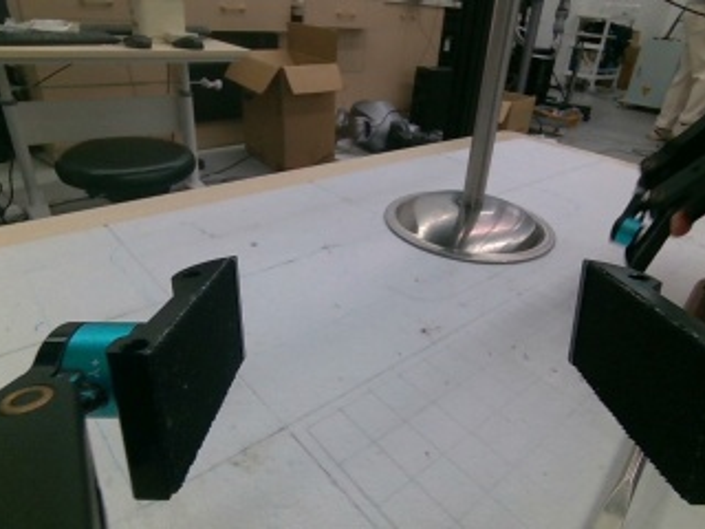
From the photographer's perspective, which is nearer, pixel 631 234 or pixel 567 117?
pixel 631 234

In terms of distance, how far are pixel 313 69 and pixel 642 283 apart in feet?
7.327

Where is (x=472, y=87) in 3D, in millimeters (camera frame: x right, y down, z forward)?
(615, -907, 2429)

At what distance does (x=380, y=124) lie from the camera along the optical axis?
8.424ft

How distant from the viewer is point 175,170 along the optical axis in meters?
1.143

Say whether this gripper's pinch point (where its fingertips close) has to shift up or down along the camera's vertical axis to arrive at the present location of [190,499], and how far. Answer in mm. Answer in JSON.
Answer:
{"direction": "down", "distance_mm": 81}

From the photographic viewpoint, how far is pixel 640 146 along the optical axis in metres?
3.368

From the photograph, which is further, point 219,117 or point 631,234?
point 219,117

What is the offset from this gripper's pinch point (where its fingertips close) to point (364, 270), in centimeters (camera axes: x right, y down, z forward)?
(-0.3, -0.4, 22.9)

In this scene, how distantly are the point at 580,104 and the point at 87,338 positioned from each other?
5211 mm

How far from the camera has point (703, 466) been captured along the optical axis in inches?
2.64

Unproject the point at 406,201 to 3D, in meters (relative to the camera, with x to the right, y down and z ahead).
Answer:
(0.051, -0.059, 0.447)

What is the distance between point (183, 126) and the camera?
6.201ft

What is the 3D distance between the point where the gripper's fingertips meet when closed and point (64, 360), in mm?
69

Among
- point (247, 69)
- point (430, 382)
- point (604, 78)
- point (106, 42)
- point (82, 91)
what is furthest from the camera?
point (604, 78)

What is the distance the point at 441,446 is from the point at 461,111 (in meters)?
2.517

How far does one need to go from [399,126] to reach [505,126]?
0.597 m

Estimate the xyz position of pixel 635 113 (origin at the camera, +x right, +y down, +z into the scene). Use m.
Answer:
(2.686, -1.433, 4.456)

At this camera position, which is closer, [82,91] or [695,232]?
[695,232]

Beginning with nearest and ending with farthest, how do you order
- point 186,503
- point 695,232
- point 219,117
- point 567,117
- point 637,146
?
1. point 186,503
2. point 695,232
3. point 219,117
4. point 637,146
5. point 567,117

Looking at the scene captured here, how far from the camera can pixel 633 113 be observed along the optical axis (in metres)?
4.452

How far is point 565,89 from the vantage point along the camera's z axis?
4.518 meters

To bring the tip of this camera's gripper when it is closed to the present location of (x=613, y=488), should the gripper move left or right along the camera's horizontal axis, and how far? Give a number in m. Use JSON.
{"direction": "right", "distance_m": 0.097}

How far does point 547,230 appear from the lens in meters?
0.420

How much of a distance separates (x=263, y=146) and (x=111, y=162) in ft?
4.607

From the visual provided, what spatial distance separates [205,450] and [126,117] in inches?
74.54

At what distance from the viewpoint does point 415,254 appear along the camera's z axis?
370 millimetres
